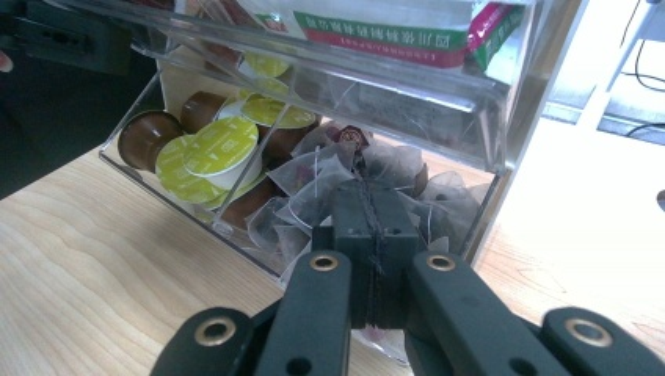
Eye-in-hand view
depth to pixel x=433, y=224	18.8cm.
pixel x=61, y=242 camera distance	29.7cm.
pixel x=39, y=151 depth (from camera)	92.5cm.
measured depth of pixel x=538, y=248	25.9cm.
